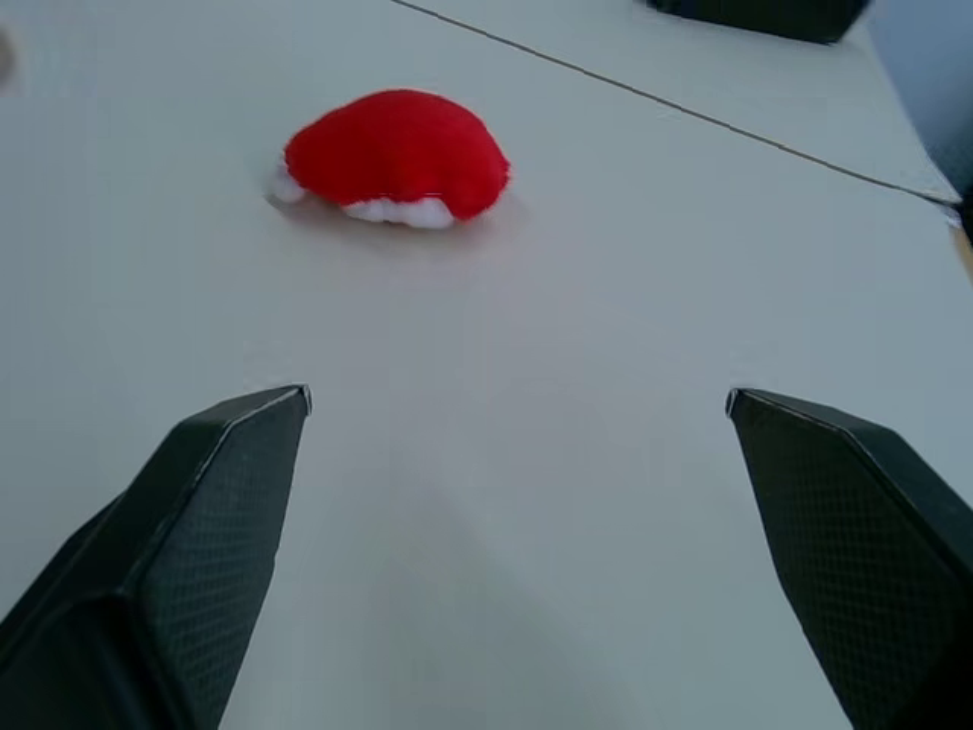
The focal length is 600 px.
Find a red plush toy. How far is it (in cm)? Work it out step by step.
Position in the image: (397, 157)
Endpoints: (290, 141), (510, 172)
Size in pixels = sqrt((510 - 290)^2 + (172 - 141)^2) = 222 px
Actual size: about 8.1 cm
Distance from the camera = focal length * actual size / size in pixels = 600 * 8.1 / 222 = 21.9 cm
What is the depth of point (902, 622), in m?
0.061
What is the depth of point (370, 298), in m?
0.207
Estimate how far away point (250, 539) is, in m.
0.076
